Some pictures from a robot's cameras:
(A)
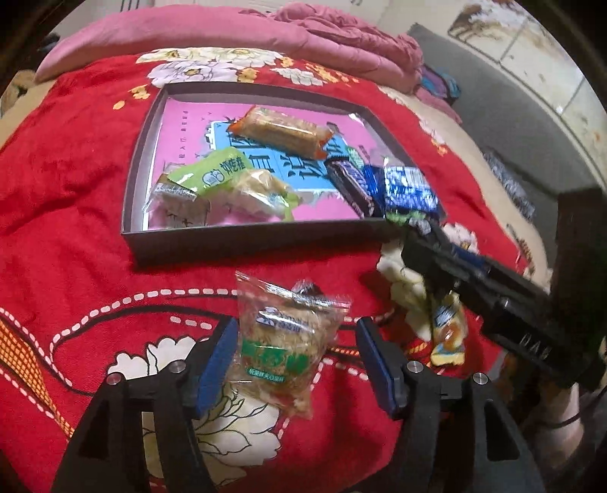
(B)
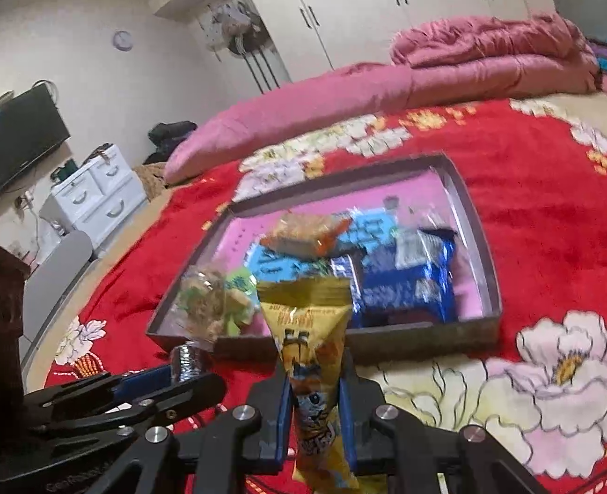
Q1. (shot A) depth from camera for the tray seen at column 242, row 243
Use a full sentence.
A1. The scene depth at the tray seen at column 242, row 243 is 146 millimetres.

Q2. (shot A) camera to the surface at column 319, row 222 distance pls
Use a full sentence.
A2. From the lens, the surface at column 319, row 222 is about 153 millimetres away.

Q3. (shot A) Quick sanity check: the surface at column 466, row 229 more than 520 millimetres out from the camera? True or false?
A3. false

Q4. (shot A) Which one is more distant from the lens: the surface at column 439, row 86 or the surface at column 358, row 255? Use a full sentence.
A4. Given the surface at column 439, row 86 and the surface at column 358, row 255, the farther one from the lens is the surface at column 439, row 86.

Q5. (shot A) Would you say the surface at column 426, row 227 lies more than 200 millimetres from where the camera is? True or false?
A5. false

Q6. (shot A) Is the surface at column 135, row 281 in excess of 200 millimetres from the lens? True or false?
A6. false

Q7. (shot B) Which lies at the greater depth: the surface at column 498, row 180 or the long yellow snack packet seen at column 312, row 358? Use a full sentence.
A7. From the camera's viewpoint, the farther of the surface at column 498, row 180 and the long yellow snack packet seen at column 312, row 358 is the surface at column 498, row 180.

